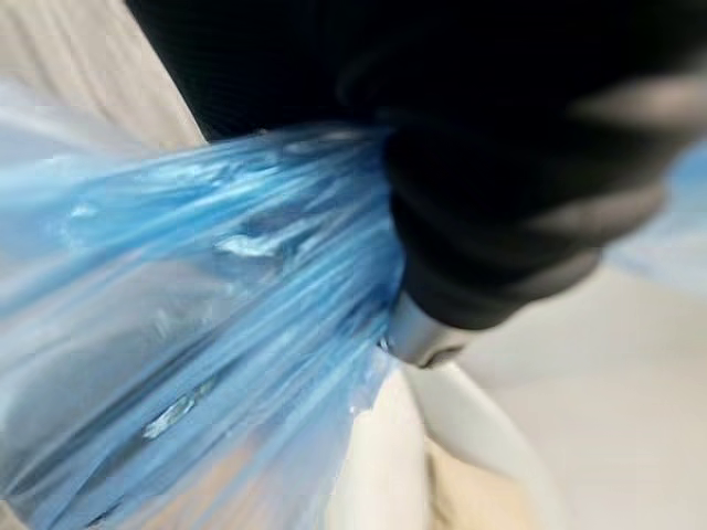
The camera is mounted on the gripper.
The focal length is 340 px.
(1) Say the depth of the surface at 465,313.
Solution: ~7.9 cm
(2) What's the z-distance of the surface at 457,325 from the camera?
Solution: ~8.3 cm
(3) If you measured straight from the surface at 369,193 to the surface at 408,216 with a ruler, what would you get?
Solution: ~2.5 cm
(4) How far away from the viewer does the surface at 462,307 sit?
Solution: ~7.7 cm
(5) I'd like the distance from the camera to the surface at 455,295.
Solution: ~7.4 cm
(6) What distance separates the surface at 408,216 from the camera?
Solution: ~7.1 cm
